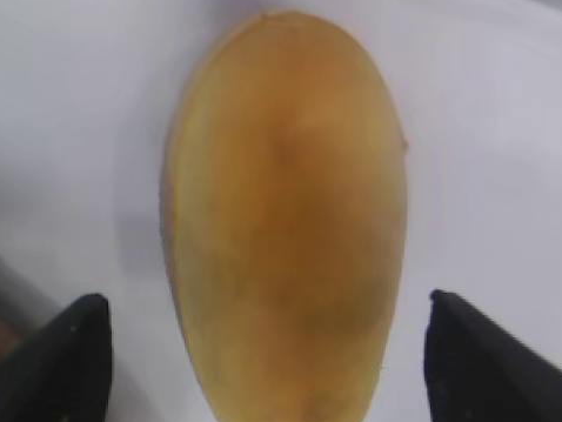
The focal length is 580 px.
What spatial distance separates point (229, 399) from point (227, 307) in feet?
0.082

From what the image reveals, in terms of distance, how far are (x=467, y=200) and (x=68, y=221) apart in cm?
12.8

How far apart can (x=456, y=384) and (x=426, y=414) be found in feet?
0.435

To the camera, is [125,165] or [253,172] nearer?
[253,172]

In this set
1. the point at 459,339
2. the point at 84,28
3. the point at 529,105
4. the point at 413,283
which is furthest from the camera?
the point at 413,283

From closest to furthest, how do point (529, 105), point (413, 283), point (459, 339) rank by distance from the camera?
point (459, 339)
point (529, 105)
point (413, 283)

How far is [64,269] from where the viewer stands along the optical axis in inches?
7.32

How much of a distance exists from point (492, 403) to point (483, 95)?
110mm

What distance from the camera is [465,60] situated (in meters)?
0.173

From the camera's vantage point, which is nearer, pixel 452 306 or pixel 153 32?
pixel 452 306

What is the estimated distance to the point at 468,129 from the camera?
18.2cm

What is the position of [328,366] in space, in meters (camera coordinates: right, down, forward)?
(0.010, 0.034, 0.130)

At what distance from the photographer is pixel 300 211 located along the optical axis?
11.8cm

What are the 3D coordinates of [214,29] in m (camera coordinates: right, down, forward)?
(-0.019, -0.051, 0.161)

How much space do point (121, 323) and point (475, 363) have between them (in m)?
0.131

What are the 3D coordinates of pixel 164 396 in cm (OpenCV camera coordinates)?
(-4.2, 6.7, 21.2)

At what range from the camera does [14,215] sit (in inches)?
6.94

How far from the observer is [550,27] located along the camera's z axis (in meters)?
0.172

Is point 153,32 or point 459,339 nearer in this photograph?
point 459,339

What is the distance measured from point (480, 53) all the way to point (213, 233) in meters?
0.104

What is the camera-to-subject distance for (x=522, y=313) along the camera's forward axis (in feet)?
0.702

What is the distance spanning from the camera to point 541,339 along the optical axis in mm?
220

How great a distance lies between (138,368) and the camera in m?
0.205
